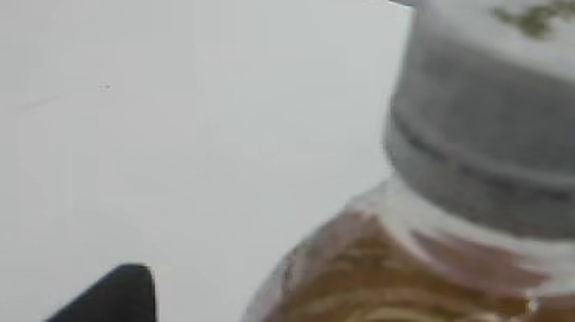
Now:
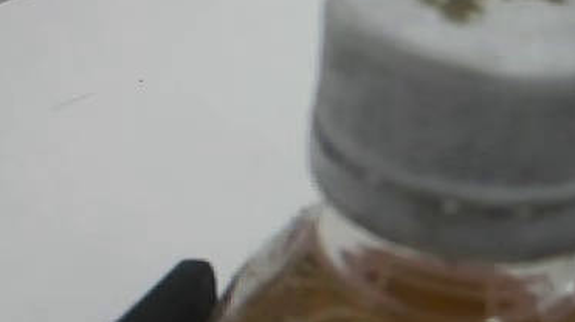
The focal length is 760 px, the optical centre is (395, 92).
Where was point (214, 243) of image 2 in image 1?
[185, 250]
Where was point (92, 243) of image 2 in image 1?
[61, 247]
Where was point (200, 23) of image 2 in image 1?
[168, 31]
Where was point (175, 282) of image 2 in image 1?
on the gripper
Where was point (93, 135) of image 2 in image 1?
[61, 139]
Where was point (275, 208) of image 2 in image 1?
[245, 216]
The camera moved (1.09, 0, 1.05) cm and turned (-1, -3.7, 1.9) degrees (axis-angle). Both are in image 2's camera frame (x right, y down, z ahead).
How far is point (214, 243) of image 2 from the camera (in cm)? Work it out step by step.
In image 1: (185, 250)
Lens distortion: small
Corrected for the turn = (185, 250) rotated by (1, 3.7, -1.9) degrees = (243, 240)
Disparity in x = 243 - 214 = 29 px
Pixels from centre = 243 - 395 = -152 px
Depth = (focal length * move right - pixels from centre * move ahead) / disparity = (760 * 1.09 - (-152) * 1.05) / 29 = (828.4 - (-159.6)) / 29 = 988 / 29 = 34.1 cm
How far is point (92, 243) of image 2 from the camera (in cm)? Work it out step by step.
In image 1: (61, 247)
Lens distortion: small
Corrected for the turn = (61, 247) rotated by (1, 3.7, -1.9) degrees = (124, 239)
Disparity in x = 124 - 92 = 32 px
Pixels from centre = 124 - 395 = -271 px
Depth = (focal length * move right - pixels from centre * move ahead) / disparity = (760 * 1.09 - (-271) * 1.05) / 32 = (828.4 - (-284.55)) / 32 = 1112.95 / 32 = 34.8 cm
